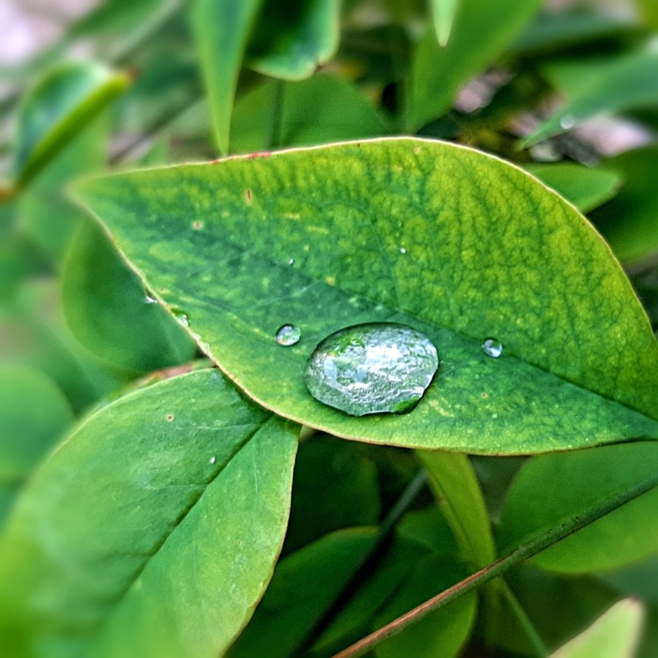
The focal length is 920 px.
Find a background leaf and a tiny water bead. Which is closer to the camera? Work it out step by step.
Background leaf: at (60, 112), depth ≈ 10.0 cm
Tiny water bead: at (372, 368), depth ≈ 6.1 cm
Depths: 6.1 < 10.0
Answer: tiny water bead
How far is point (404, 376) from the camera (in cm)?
6.0
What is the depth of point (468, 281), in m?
0.060
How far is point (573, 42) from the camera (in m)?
0.107
